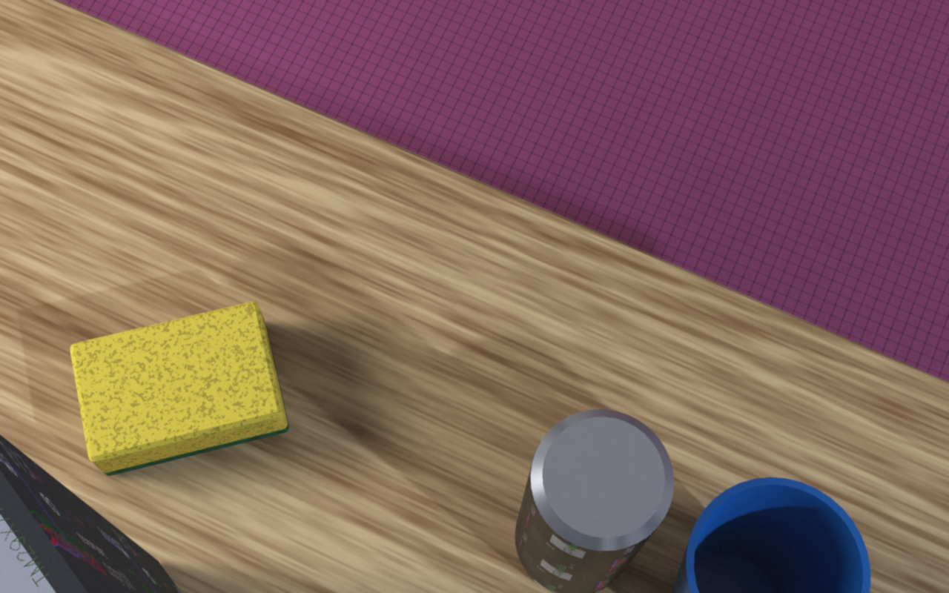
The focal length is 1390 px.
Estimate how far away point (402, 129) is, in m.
1.583
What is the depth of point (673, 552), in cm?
63.3
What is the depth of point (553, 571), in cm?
57.3
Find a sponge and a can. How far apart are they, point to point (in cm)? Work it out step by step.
Sponge: pixel (178, 388), depth ≈ 62.1 cm
Can: pixel (592, 500), depth ≈ 50.4 cm
Offset across the image ≈ 17.8 cm
Depth offset = 62.1 − 50.4 = 11.7 cm
Straight-line distance = √(offset across the image² + depth offset²) = √(17.8² + 11.7²) = 21.3 cm
